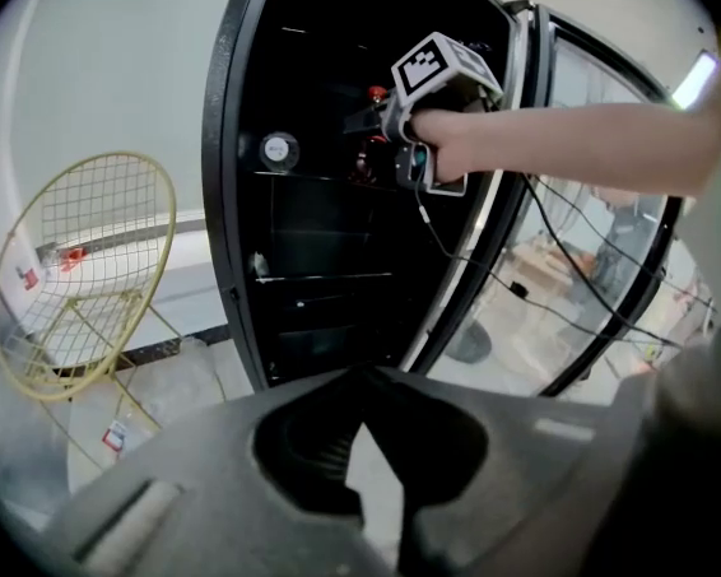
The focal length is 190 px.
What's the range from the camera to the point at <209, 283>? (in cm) The distance between the lens and the point at <209, 283> is 53.9 centimeters.
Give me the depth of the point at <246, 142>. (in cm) The point at <246, 142> lies at roughly 14.7 centimeters from the camera.
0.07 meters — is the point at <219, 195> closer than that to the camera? Nope.
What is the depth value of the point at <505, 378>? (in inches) Along the camera's viewing axis, the point at <505, 378> is 32.9 inches out.
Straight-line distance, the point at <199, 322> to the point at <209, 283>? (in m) The Euclidean distance from the point at <199, 322> to the point at <209, 283> measures 0.190 meters.
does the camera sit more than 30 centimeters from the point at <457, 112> Nope.
